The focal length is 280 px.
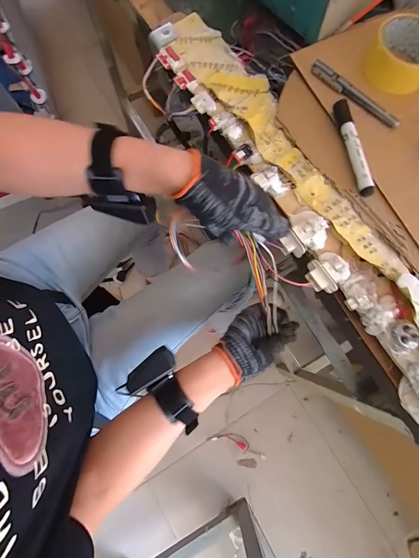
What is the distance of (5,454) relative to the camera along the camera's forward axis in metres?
0.193

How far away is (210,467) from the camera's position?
3.272 ft

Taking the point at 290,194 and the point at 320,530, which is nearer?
the point at 290,194

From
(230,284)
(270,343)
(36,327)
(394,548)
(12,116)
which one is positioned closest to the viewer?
(12,116)

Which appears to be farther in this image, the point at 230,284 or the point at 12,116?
the point at 230,284

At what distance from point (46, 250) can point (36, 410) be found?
1.143 ft

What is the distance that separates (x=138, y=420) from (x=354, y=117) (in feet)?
1.580

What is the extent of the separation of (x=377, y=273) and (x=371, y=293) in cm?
2.6

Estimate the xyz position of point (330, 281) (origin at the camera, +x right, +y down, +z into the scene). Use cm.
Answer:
(13.8, 0.2, 32.2)

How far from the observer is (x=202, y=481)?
3.232 ft

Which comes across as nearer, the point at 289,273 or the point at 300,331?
the point at 289,273

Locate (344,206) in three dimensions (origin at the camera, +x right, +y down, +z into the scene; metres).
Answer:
(0.171, -0.092, 0.356)

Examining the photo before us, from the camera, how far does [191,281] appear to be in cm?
46.5

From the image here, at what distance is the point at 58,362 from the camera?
0.330m

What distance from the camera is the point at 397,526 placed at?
0.961 meters

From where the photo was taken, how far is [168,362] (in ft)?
1.190

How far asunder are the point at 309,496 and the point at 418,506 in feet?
1.113

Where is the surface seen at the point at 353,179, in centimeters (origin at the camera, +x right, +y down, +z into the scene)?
(18.5, -12.7, 36.0)

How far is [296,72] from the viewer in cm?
40.5

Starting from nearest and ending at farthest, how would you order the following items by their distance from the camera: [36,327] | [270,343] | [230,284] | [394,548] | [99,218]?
[36,327]
[270,343]
[230,284]
[99,218]
[394,548]

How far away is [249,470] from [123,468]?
0.851m

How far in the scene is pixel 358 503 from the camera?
98.4 centimetres

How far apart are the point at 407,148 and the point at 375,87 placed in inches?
3.97
